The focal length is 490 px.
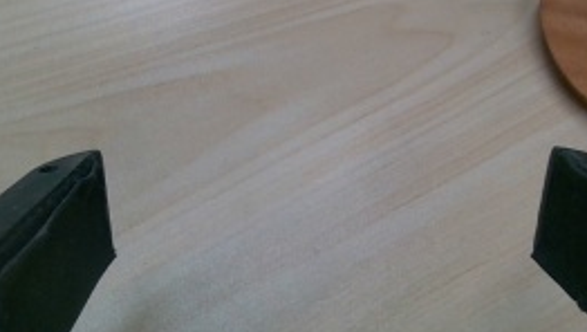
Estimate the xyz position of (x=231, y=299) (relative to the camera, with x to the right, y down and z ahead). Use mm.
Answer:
(-16, 35, 129)

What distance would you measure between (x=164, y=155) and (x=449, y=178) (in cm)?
8.9

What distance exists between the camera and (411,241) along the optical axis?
144 millimetres

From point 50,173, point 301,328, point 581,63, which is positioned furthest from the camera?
point 581,63

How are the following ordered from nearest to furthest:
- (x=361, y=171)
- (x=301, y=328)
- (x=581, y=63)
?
(x=301, y=328), (x=361, y=171), (x=581, y=63)

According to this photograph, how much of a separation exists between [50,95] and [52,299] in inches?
3.74

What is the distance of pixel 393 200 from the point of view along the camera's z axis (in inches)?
5.88

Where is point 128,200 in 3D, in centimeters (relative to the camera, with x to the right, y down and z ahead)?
(-4.7, 1.0, 13.8)

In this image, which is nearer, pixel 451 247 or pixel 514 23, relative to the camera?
pixel 451 247

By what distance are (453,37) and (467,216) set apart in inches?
2.94

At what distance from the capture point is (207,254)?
13.4 cm

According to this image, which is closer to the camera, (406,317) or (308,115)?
(406,317)

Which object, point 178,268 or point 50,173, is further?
point 178,268

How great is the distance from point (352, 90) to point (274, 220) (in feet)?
0.18

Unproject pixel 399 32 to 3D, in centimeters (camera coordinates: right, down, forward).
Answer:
(4.0, -5.1, 18.3)

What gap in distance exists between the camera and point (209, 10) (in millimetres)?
176

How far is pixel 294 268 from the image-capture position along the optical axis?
0.14 metres

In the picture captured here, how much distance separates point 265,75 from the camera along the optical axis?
165mm

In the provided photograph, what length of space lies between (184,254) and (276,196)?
0.03 metres

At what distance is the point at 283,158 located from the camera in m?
0.15

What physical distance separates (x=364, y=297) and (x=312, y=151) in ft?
0.15

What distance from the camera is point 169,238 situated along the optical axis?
0.13 meters

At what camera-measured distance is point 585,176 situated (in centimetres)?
7.1
